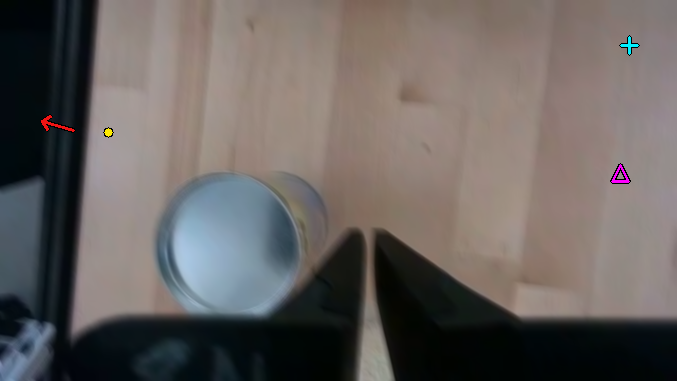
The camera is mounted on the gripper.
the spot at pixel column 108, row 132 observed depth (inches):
10.2
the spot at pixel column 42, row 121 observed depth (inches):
10.7
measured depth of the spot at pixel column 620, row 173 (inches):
8.8
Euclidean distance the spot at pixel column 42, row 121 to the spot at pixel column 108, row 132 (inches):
2.5
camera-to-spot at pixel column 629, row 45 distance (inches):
8.7
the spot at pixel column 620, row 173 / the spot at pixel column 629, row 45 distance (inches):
3.3
